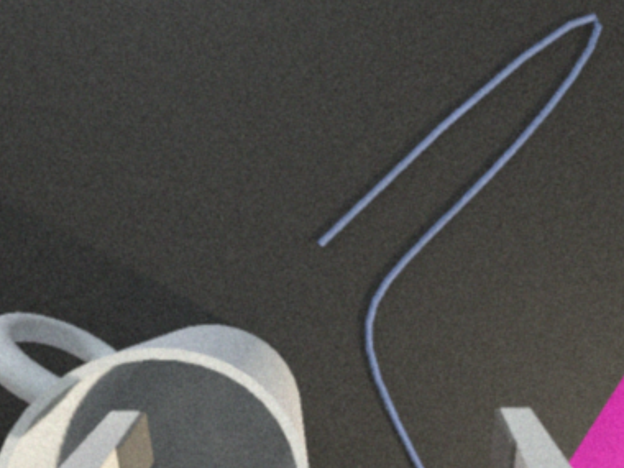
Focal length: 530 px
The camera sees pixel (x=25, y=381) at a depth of 6.2 in.
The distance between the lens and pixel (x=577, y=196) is 10.5 in.
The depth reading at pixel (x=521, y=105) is 10.6 in.
